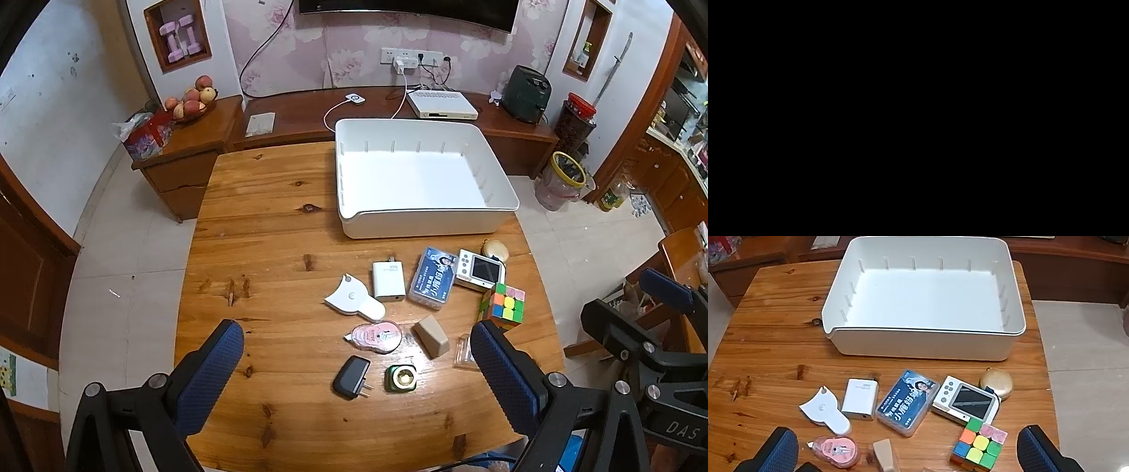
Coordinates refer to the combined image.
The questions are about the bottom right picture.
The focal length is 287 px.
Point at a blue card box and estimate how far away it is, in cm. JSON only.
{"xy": [906, 403], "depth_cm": 38.7}
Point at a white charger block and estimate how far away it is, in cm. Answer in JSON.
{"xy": [861, 398], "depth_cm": 40.4}
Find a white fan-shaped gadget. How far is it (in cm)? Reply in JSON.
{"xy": [826, 410], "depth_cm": 40.4}
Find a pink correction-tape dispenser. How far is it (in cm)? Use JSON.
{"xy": [837, 451], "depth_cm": 36.9}
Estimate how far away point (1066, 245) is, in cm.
107.0
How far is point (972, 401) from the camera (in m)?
0.389
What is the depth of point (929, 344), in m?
0.419
